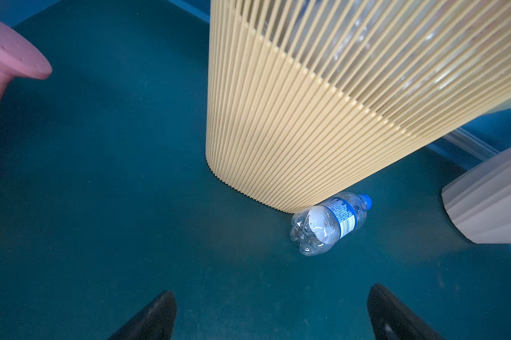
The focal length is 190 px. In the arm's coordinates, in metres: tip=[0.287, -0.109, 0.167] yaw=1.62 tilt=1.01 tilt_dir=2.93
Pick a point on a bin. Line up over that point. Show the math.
Bin: pixel (294, 132)
Where the gripper would land: (214, 298)
Gap right in the picture ≈ 0.029 m
Gap up in the picture ≈ 0.116 m
Picture right, in the arm's axes = (cos(yaw), sin(yaw)) = (cos(1.62), sin(1.62)) = (-0.049, 0.999)
Picture up, in the arm's axes = (-sin(yaw), cos(yaw)) = (-0.999, -0.049)
Move = gap right × picture right + gap up × picture up = 0.029 × (-0.049, 0.999) + 0.116 × (-0.999, -0.049) = (-0.117, 0.023) m
Goal = tip + move = (0.287, -0.109) + (-0.117, 0.023) = (0.170, -0.086) m
Distance to move = √((-0.117)² + 0.023²) = 0.119 m
Lined up before the move (within 0.02 m)? 0.119 ≥ 0.02, so no
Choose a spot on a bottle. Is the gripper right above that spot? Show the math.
Bottle: pixel (327, 224)
Where the gripper would land: (214, 298)
Gap right in the picture ≈ 0.123 m
Gap up in the picture ≈ 0.077 m
Picture right, in the arm's axes = (cos(yaw), sin(yaw)) = (cos(1.62), sin(1.62)) = (-0.049, 0.999)
Picture up, in the arm's axes = (-sin(yaw), cos(yaw)) = (-0.999, -0.049)
Move = gap right × picture right + gap up × picture up = 0.123 × (-0.049, 0.999) + 0.077 × (-0.999, -0.049) = (-0.083, 0.119) m
Goal = tip + move = (0.287, -0.109) + (-0.083, 0.119) = (0.204, 0.010) m
Distance to move = √((-0.083)² + 0.119²) = 0.145 m
Lined up (within 0.02 m)? 0.145 ≥ 0.02, so no
